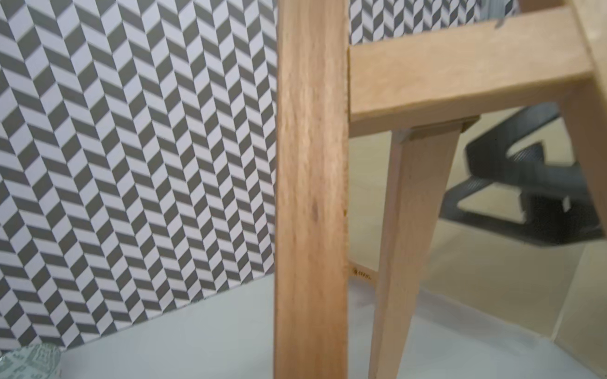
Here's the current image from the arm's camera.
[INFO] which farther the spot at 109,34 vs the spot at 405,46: The spot at 109,34.
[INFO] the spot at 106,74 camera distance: 43.7 cm.
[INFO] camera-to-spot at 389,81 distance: 8.7 cm.
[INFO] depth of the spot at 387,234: 17.9 cm.
